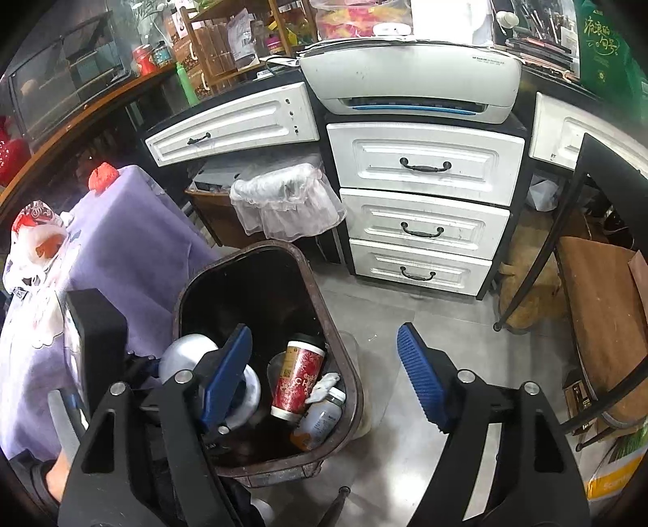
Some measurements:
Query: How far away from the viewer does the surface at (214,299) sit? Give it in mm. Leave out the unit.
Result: 377
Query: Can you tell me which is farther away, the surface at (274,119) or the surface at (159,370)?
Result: surface at (274,119)
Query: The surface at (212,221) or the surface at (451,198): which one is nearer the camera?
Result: surface at (451,198)
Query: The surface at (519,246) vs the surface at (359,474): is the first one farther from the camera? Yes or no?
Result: yes
